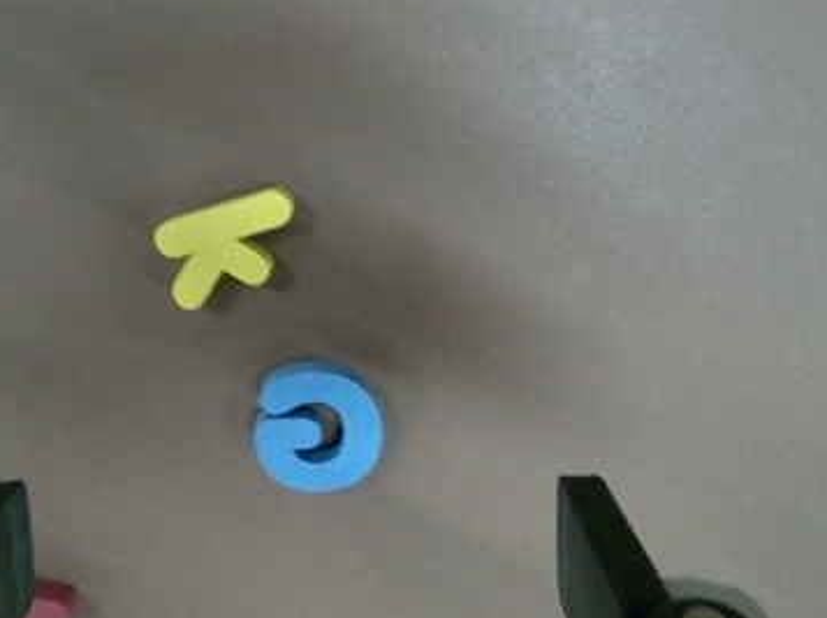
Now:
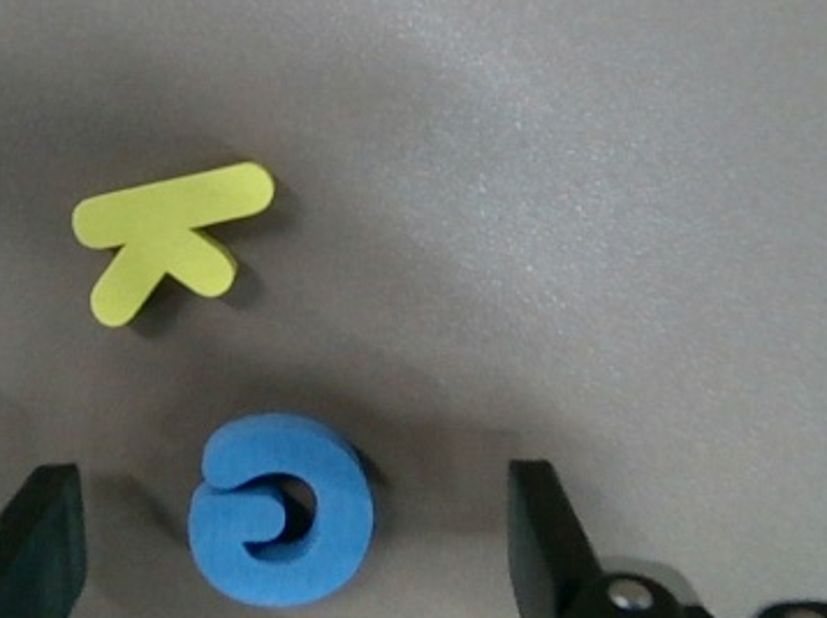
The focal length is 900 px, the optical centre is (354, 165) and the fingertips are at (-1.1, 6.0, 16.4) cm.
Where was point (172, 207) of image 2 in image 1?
[221, 224]
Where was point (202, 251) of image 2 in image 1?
[246, 253]
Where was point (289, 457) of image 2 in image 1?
[320, 391]
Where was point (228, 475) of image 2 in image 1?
[277, 405]
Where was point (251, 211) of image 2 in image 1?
[277, 224]
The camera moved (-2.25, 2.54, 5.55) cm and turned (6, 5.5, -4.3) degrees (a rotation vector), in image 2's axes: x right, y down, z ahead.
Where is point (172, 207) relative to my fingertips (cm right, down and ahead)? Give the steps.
In image 1: (221, 224)
Lens distortion: small
With the camera's turn undone = (221, 224) rotated by (-6, -5.5, 4.3) degrees = (121, 308)
Parallax in y = 308 − 207 = 101 px
Pixels from centre = 308 − 165 = 143 px
Depth = (focal length × move down − pixels from centre × move ahead) ÷ parallax = (900 × 2.54 − 143 × 5.55) ÷ 101 = (2286 − 793.65) ÷ 101 = 1492.35 ÷ 101 = 14.8 cm
Right of the camera = (x − centre x) × depth ÷ focal length = (172 − 354) × 14.8 ÷ 900 = -3.0 cm
Down from the camera = (y − centre y) × depth ÷ focal length = (207 − 165) × 14.8 ÷ 900 = 0.7 cm
Offset = (right, down, depth) − fingertips = (-3.0, 0.7, 14.8) − (-1.1, 6.0, 16.4) = (-1.9, -5.3, -1.6) cm
Is that point where the fingertips would close? no
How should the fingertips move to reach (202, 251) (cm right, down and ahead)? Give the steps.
In image 1: (246, 253)
Lens distortion: small
With the camera's turn undone = (246, 253) rotated by (-6, -5.5, 4.3) degrees = (144, 340)
Parallax in y = 340 − 251 = 89 px
Pixels from centre = 340 − 165 = 175 px
Depth = (focal length × move down − pixels from centre × move ahead) ÷ parallax = (900 × 2.54 − 175 × 5.55) ÷ 89 = (2286 − 971.25) ÷ 89 = 1314.75 ÷ 89 = 14.8 cm
Right of the camera = (x − centre x) × depth ÷ focal length = (202 − 354) × 14.8 ÷ 900 = -2.5 cm
Down from the camera = (y − centre y) × depth ÷ focal length = (251 − 165) × 14.8 ÷ 900 = 1.4 cm
Offset = (right, down, depth) − fingertips = (-2.5, 1.4, 14.8) − (-1.1, 6.0, 16.4) = (-1.4, -4.6, -1.6) cm
Is that point where the fingertips would close? no
